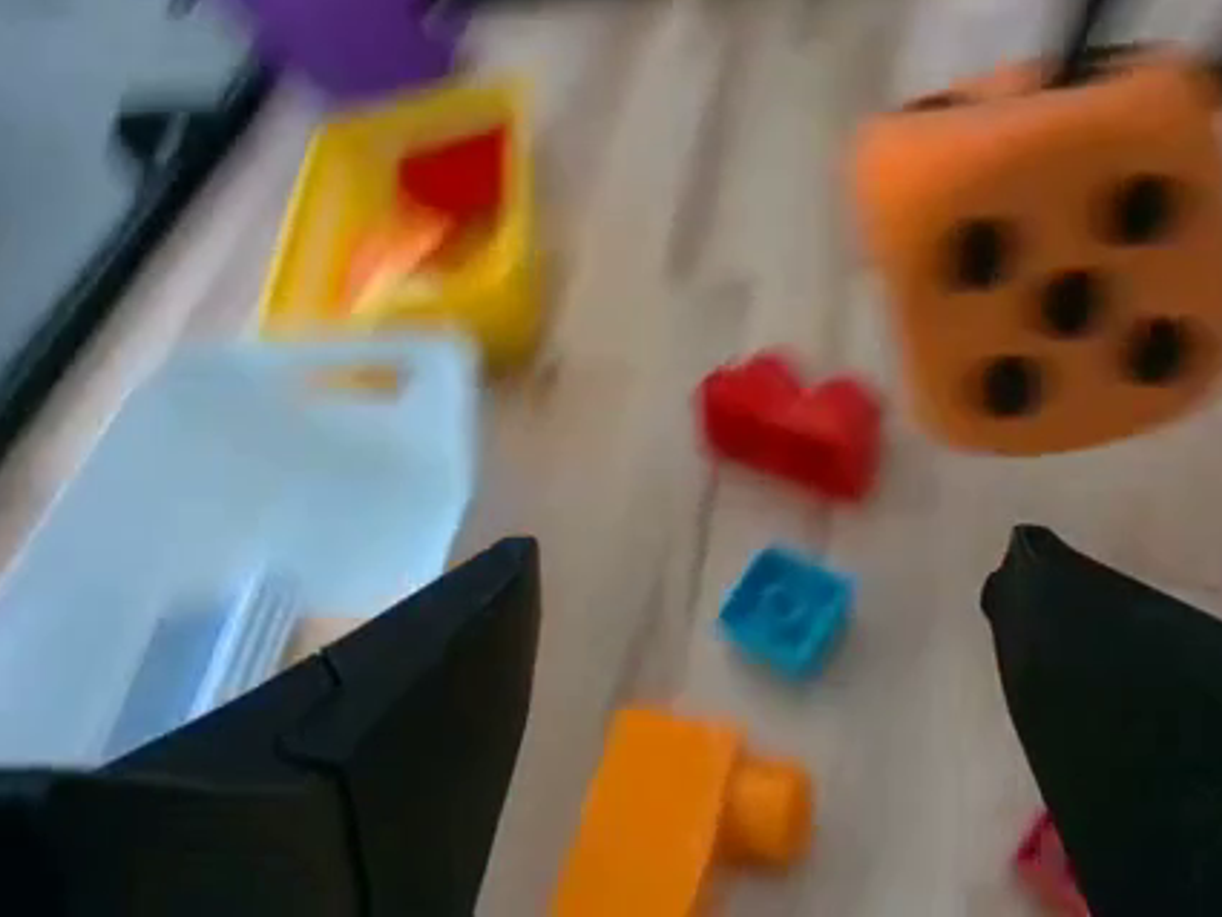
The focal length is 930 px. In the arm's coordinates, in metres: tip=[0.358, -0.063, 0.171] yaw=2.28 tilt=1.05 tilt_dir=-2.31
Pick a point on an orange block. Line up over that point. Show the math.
Orange block: at (674, 817)
Going straight down, the gripper lands at: (873, 906)
Error right in the picture ≈ -0.048 m
Error up in the picture ≈ 0.018 m
Picture right, in the arm's axes = (cos(yaw), sin(yaw)) = (cos(2.28), sin(2.28)) = (-0.651, 0.759)
Picture up, in the arm's axes = (-sin(yaw), cos(yaw)) = (-0.759, -0.651)
Move = error right * picture right + error up * picture up = -0.048 * (-0.651, 0.759) + 0.018 * (-0.759, -0.651) = (0.018, -0.048) m
Target = tip + move = (0.358, -0.063) + (0.018, -0.048) = (0.376, -0.111) m
Length of the move = sqrt(0.018^2 + (-0.048)^2) = 0.051 m
Lined up before moving (within 0.02 m)? 0.051 >= 0.02, so no
